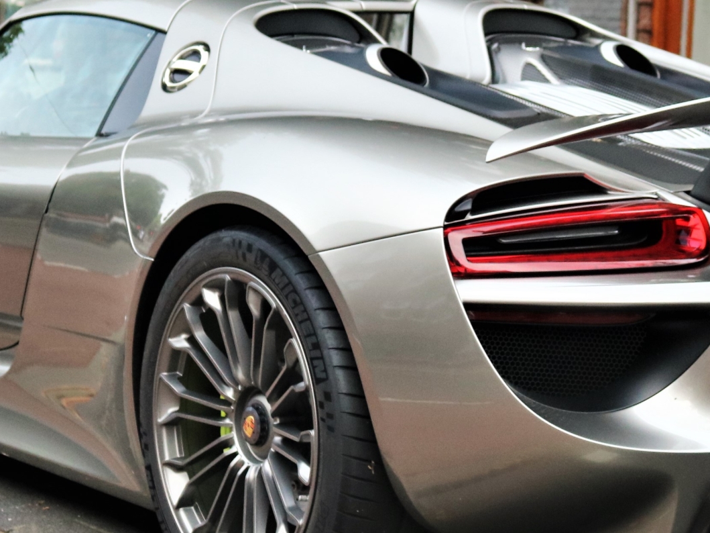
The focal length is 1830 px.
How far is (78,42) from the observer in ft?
15.2

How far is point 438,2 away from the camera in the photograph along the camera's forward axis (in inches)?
176

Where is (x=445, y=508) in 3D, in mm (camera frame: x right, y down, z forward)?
(162, 430, 3263)

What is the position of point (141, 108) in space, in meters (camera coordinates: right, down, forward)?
(-0.49, -0.37, 4.23)

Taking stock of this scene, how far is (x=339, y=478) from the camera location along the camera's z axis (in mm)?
3328

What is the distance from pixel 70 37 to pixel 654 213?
2.00 m

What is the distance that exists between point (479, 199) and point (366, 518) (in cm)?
62

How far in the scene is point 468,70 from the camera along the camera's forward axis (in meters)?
4.28

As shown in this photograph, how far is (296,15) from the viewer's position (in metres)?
4.16

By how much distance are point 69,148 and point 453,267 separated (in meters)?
1.40

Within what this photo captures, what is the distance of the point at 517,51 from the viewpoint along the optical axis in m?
4.37

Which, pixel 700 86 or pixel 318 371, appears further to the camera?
pixel 700 86

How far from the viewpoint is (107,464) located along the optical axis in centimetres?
401

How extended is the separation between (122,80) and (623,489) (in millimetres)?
1782

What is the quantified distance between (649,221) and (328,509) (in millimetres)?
783

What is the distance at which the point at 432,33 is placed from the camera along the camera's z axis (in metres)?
4.39

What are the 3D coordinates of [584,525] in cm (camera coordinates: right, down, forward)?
(41, 46, 325)

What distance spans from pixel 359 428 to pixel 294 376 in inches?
9.2

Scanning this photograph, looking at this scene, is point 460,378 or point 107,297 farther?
point 107,297

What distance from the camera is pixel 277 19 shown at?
13.6 ft

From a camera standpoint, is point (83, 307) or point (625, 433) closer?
point (625, 433)
